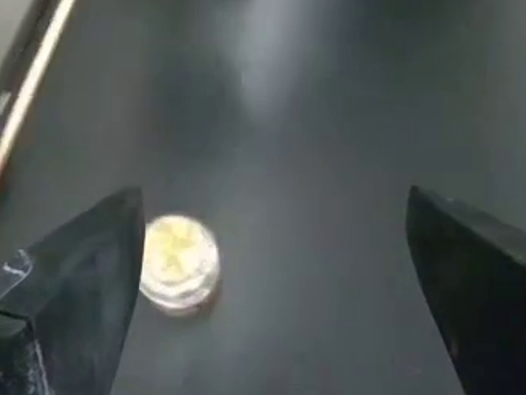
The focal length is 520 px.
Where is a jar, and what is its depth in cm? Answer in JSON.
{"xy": [179, 259], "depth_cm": 23.1}
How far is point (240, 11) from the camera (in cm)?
37.0
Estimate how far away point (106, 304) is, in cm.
7.9
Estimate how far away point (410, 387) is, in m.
0.265
